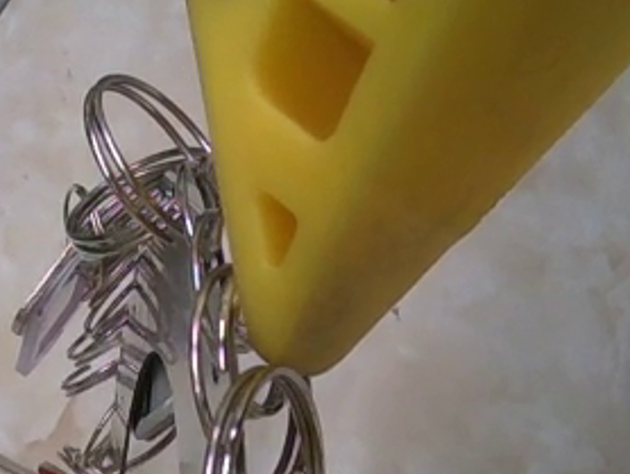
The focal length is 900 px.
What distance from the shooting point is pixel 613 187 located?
400 mm

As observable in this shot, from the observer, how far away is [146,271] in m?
0.134

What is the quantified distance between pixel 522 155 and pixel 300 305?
3.0 centimetres

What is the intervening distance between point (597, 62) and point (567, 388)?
0.907 ft

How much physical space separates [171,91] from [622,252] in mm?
200

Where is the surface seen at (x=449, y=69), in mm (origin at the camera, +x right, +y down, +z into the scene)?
(10, -13, 69)

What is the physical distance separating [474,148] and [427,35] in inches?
0.68

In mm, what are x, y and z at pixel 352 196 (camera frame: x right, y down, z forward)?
(3, -3, 73)

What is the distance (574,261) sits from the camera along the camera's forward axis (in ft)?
1.231

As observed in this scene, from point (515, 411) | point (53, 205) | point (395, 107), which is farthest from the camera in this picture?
point (515, 411)

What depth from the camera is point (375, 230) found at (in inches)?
3.03

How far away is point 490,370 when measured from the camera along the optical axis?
1.110 feet

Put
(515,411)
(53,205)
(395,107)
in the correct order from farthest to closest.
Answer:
(515,411) > (53,205) > (395,107)

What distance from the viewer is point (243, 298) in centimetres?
8.3

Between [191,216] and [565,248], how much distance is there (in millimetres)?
280

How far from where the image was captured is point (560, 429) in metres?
0.341

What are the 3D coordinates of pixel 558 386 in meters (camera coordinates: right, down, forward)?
(0.092, 0.057, 0.348)

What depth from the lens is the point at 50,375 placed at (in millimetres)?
271

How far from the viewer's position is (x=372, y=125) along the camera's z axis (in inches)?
2.79

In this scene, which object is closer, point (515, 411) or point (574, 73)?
point (574, 73)

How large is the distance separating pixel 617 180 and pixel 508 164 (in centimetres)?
33.1

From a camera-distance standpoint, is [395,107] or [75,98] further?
[75,98]

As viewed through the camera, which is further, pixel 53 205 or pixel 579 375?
pixel 579 375
